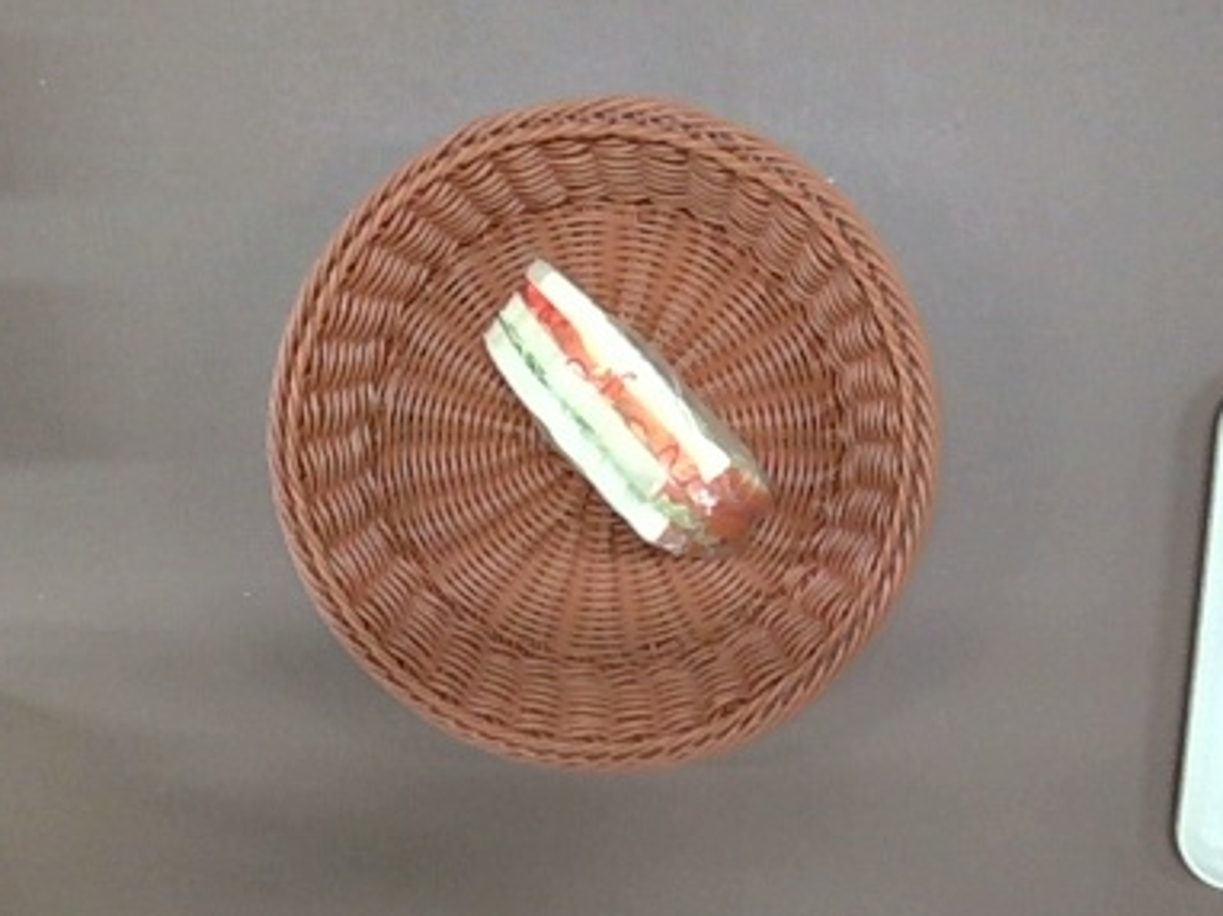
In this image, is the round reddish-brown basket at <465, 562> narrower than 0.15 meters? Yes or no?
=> no
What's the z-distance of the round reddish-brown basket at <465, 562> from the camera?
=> ~59.7 centimeters
